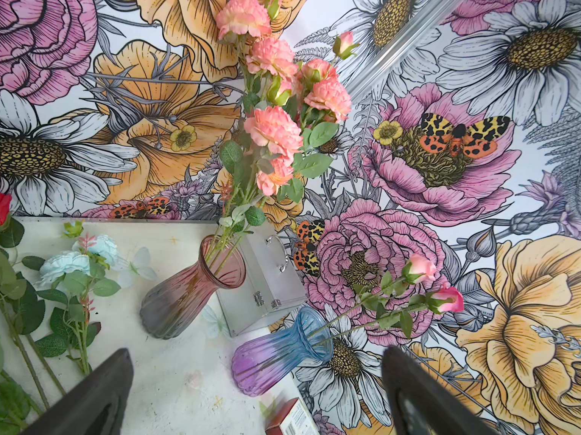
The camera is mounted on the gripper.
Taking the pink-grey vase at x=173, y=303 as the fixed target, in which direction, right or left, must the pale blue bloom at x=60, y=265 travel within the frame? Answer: right
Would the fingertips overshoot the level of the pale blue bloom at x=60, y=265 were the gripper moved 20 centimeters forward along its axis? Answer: no
